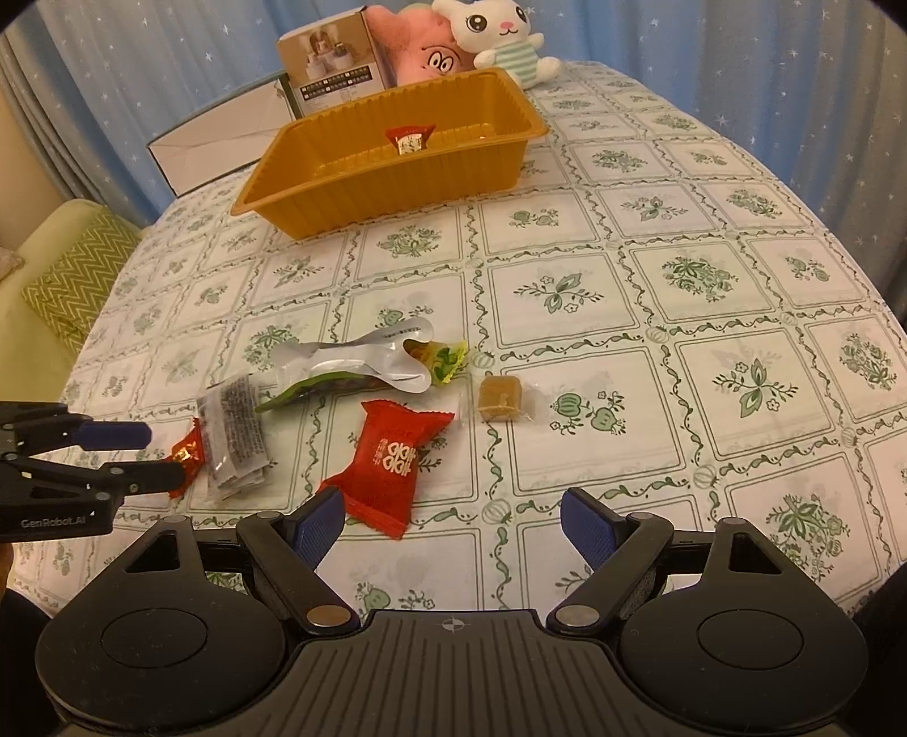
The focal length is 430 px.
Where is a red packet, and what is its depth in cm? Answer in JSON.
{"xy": [391, 464], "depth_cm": 19.1}
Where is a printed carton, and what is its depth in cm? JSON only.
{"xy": [335, 62], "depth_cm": 45.9}
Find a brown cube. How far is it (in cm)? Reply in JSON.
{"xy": [499, 397], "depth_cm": 21.0}
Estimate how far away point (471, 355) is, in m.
0.244
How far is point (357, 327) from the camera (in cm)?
27.9
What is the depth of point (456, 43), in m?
0.460
